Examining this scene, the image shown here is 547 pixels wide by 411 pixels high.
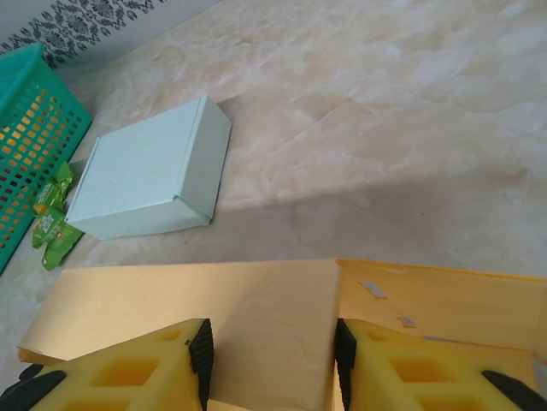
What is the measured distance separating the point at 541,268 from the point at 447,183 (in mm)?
63

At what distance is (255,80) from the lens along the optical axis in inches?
13.19

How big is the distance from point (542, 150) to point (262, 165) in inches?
7.21

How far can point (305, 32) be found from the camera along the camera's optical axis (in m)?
0.330

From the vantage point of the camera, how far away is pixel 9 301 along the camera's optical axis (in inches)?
15.15

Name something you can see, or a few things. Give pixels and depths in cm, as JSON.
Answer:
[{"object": "orange box panel", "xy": [269, 318], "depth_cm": 9.4}]

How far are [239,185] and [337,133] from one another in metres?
0.089

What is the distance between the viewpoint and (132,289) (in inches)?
5.12

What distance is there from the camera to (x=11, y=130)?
395mm

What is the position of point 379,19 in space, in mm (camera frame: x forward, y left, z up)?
(286, -91, 163)

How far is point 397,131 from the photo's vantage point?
229 mm

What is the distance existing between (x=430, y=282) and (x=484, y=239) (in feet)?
0.121

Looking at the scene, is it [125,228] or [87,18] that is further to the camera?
[87,18]

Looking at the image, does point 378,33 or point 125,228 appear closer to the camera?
point 378,33

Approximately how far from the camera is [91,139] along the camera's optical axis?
0.467 metres

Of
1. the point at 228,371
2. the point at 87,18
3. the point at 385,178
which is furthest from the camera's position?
the point at 87,18

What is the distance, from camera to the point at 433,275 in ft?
0.575

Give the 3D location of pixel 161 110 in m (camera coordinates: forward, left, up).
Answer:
(0.402, 0.134, 0.118)
